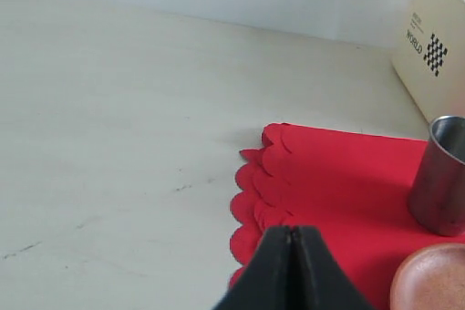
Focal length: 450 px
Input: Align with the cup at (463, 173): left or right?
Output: Right.
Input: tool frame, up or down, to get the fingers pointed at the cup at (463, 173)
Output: You'd move down.
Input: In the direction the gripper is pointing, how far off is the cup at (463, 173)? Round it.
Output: 20 centimetres more.
